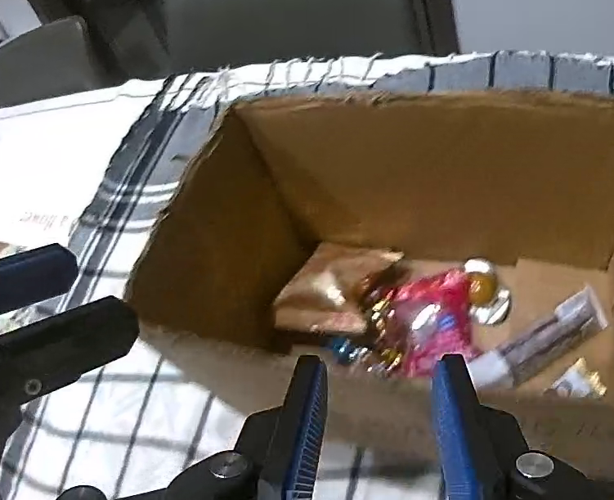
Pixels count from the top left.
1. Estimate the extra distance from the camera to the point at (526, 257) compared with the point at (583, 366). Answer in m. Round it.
0.05
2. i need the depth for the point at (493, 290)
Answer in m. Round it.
0.31
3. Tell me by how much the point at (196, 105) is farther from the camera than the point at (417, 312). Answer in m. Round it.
0.28
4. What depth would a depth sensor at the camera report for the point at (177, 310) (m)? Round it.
0.26
